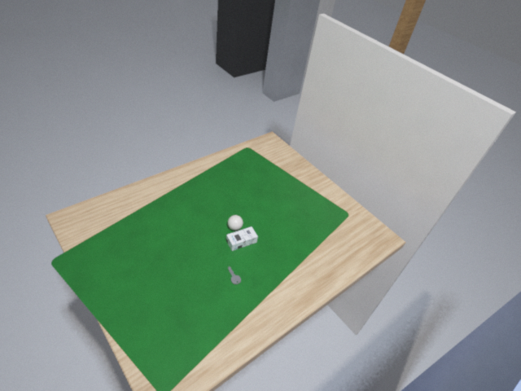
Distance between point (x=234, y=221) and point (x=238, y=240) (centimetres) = 5.5 cm
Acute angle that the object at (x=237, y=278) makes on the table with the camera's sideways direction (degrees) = 62 degrees
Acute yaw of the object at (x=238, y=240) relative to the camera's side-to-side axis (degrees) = 28 degrees
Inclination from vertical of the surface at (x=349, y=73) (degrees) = 0 degrees
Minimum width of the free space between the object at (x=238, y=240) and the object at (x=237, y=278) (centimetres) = 4.8 cm
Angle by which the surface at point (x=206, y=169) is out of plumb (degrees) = 89 degrees
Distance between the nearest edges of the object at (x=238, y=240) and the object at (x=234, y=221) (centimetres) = 1.2 cm
